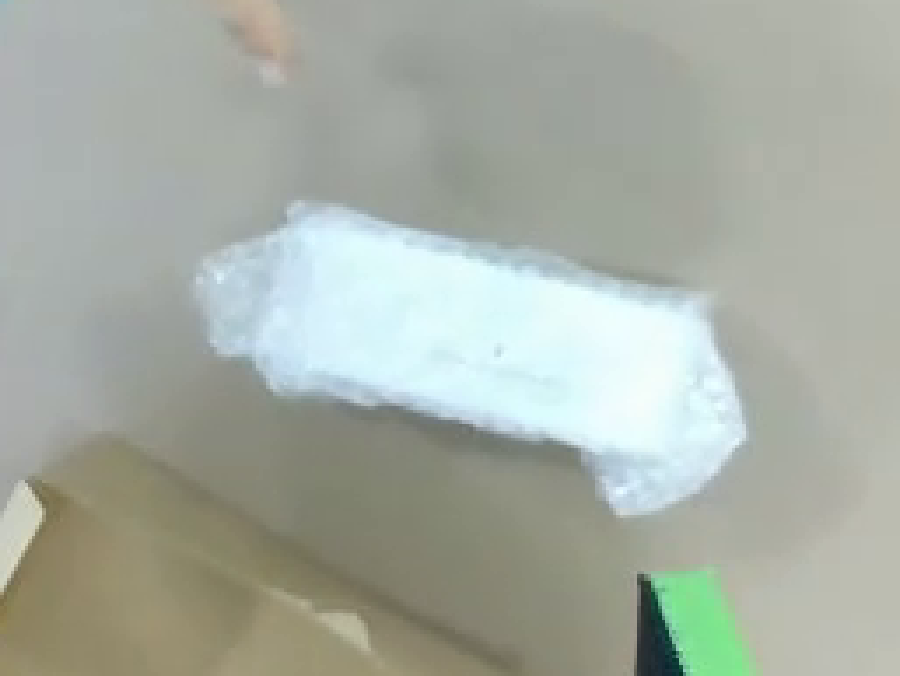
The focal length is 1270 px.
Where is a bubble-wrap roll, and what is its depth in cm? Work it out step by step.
Location: (478, 355)
Edge pixels: (192, 287), (743, 425)
Apparent size = √((743 − 192)² + (425 − 287)²) = 568 px
Real size ≈ 18.4 cm
Depth = focal length × real size ÷ apparent size = 1270 × 18.4 ÷ 568 = 41.1 cm
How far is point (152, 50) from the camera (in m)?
0.501
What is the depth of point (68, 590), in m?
0.513
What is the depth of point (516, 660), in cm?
49.0
